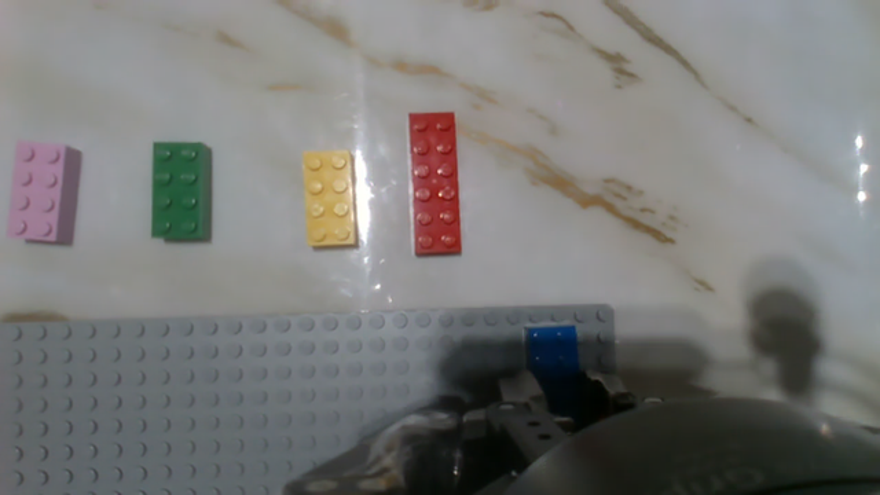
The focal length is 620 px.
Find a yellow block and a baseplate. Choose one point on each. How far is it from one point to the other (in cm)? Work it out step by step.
Yellow block: at (327, 167), depth ~ 21.1 cm
Baseplate: at (194, 406), depth ~ 20.9 cm
Difference in the image plane ~ 9.2 cm
Depth difference = 21.1 - 20.9 = 0.2 cm
Straight-line distance = sqrt(difference in the image plane**2 + depth difference**2) = sqrt(9.2**2 + 0.2**2) = 9.2 cm
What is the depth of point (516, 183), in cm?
22.1
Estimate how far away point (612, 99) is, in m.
0.224
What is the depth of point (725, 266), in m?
0.223
